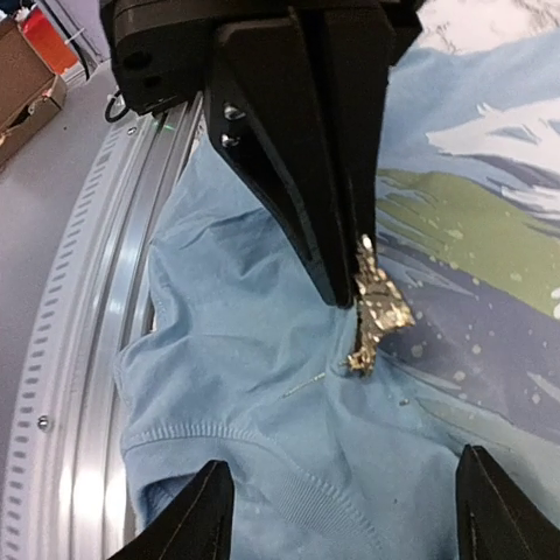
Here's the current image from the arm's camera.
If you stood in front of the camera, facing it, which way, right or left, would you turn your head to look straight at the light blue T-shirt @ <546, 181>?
left
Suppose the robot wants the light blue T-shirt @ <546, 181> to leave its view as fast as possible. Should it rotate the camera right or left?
left
